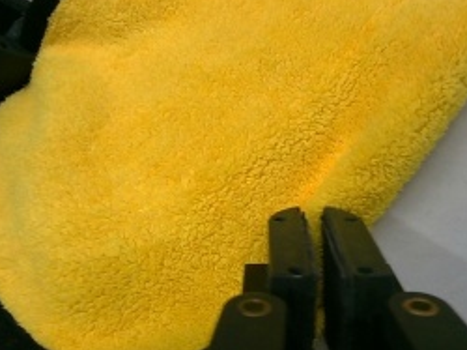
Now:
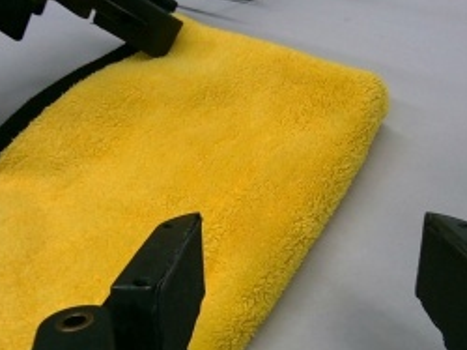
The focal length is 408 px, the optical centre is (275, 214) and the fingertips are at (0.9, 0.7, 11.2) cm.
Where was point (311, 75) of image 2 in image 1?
out of view
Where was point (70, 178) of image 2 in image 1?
[133, 45]
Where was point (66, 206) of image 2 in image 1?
[130, 75]
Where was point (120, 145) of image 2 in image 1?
[190, 2]
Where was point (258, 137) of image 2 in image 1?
out of view
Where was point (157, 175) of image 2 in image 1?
[243, 36]
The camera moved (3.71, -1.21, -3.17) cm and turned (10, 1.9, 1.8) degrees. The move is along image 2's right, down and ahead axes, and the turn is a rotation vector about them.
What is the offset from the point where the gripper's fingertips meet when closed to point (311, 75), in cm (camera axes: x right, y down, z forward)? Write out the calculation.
Same point in image 1: out of view, so can't triangulate
Depth by eye ~ 18.7 cm
Right of the camera = (x - centre x) * depth / focal length = (311 - 275) * 18.7 / 408 = 1.6 cm
Down from the camera = (y - centre y) * depth / focal length = (75 - 214) * 18.7 / 408 = -6.4 cm
Offset = (right, down, depth) - fingertips = (1.6, -6.4, 18.7) - (0.9, 0.7, 11.2) = (0.7, -7.1, 7.5) cm
Between the fingers? no
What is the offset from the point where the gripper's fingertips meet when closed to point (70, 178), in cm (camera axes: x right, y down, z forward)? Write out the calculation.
Same point in image 1: (133, 45)
Lens distortion: small
With the camera's turn undone = (133, 45) rotated by (-10, -1.9, -1.8) degrees = (122, 127)
Disparity in x = 122 - 70 = 52 px
Pixels from centre = 122 - 275 = -153 px
Depth = (focal length * move right - pixels from centre * move ahead) / disparity = (408 * 3.71 - (-153) * (-3.17)) / 52 = (1513.68 - 485.01) / 52 = 1028.67 / 52 = 19.8 cm
Right of the camera ~ -10.1 cm
Down from the camera ~ -1.7 cm
Offset = (right, down, depth) - fingertips = (-10.1, -1.7, 19.8) - (0.9, 0.7, 11.2) = (-11.0, -2.4, 8.6) cm
Between the fingers? no
